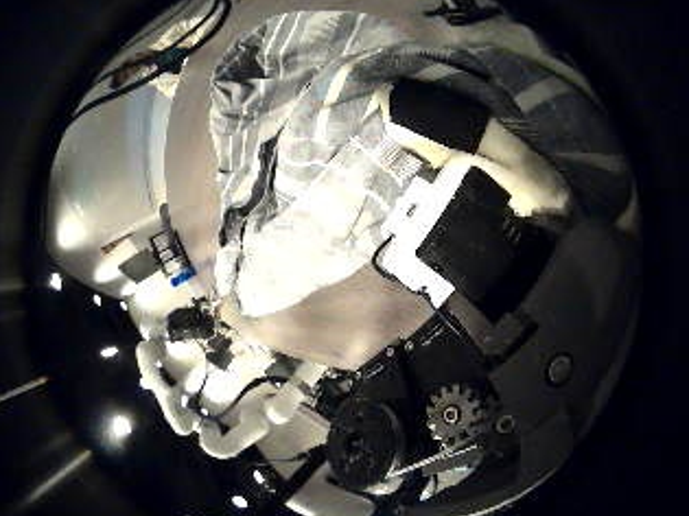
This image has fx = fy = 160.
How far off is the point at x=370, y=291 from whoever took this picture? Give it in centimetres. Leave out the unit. 21.2
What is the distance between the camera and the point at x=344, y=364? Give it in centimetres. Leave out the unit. 36.3
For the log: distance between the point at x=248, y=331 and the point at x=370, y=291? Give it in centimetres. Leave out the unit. 86.3
